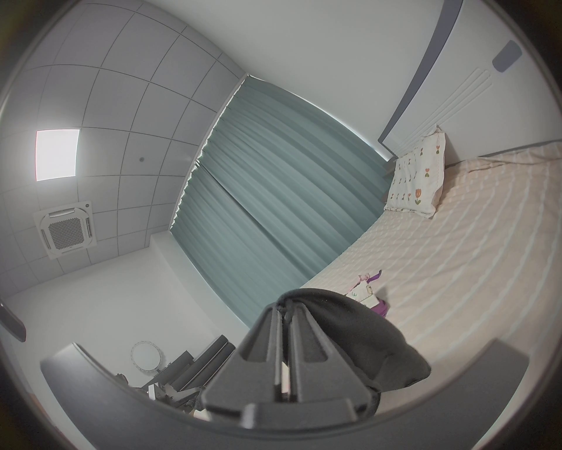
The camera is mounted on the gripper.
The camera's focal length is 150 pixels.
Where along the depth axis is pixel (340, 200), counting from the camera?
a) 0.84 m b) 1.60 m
b) 1.60 m
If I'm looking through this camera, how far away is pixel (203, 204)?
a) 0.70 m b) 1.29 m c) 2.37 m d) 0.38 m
c) 2.37 m
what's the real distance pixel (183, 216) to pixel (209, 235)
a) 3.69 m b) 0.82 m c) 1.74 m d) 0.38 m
b) 0.82 m
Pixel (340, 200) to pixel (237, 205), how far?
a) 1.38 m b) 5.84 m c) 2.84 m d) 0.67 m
a) 1.38 m
